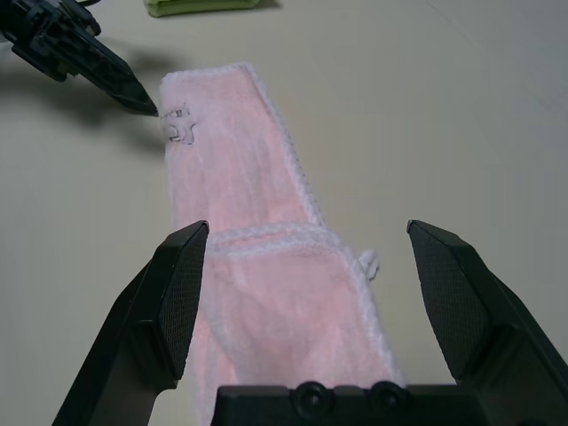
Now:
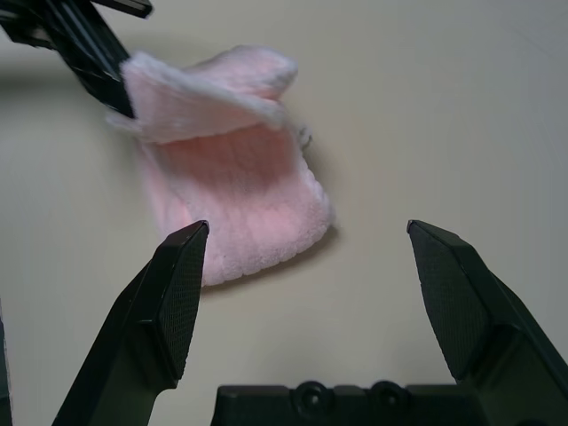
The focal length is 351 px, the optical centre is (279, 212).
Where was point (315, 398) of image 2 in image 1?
on the gripper
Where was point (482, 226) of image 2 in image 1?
hidden
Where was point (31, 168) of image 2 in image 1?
[31, 229]
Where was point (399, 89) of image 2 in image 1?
[438, 173]
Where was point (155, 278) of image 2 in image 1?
on the gripper
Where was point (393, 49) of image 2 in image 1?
[432, 127]
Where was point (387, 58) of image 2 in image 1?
[425, 137]
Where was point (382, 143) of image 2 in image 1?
hidden
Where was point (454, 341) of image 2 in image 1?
on the gripper
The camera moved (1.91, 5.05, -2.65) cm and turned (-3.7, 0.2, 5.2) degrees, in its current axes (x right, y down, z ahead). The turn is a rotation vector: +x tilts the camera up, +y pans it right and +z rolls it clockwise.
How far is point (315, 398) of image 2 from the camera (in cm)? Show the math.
Same point in image 1: it moves with the camera, so can't triangulate
Depth ≈ 6.3 cm
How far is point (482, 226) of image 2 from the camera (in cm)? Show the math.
Same point in image 1: hidden, so can't triangulate
Depth ≈ 26.8 cm
